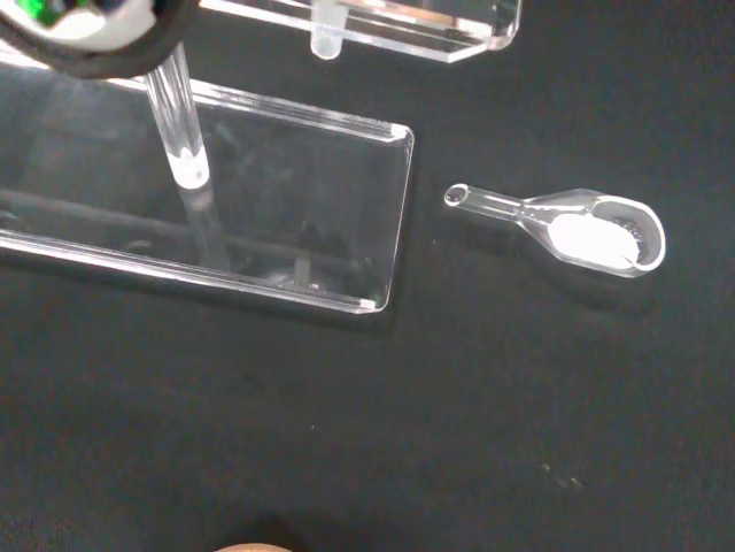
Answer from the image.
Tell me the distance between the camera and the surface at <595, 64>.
376 mm.

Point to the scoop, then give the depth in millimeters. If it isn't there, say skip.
<575, 229>, 335 mm

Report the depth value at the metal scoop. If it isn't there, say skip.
skip

